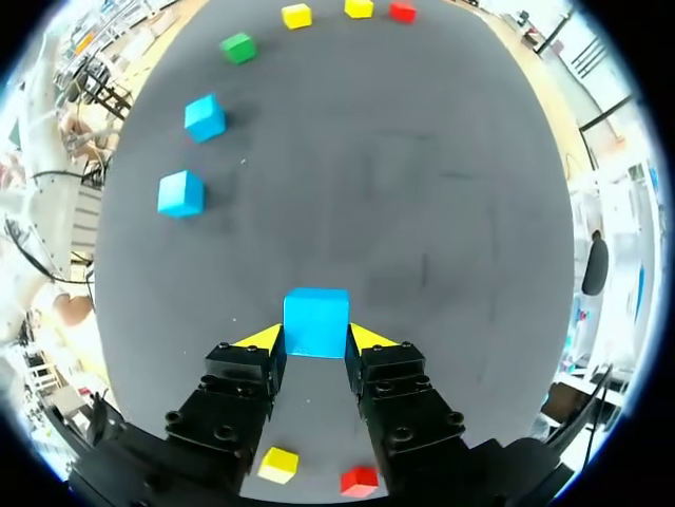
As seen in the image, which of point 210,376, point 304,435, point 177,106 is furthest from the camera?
point 177,106

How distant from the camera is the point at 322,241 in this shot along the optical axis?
0.558 feet

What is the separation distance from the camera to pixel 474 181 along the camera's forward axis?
17.1 centimetres

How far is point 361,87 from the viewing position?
7.12 inches

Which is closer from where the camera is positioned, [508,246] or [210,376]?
[210,376]

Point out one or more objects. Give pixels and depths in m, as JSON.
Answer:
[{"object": "held blue cube", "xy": [317, 320], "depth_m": 0.092}]

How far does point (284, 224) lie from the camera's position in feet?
0.563

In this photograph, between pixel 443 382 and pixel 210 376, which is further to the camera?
pixel 443 382

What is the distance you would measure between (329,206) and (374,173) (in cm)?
4.7

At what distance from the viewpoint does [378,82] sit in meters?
0.181

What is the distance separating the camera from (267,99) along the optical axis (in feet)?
0.596

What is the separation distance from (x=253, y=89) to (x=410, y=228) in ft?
0.683

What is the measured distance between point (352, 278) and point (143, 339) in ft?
0.752

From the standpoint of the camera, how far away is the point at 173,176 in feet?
0.479

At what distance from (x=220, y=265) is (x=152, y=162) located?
0.498ft

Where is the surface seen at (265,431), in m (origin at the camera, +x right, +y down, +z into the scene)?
(-0.057, 0.182, 0.157)

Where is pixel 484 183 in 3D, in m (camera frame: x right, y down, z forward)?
(0.158, -0.062, 0.170)

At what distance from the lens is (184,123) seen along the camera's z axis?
182mm
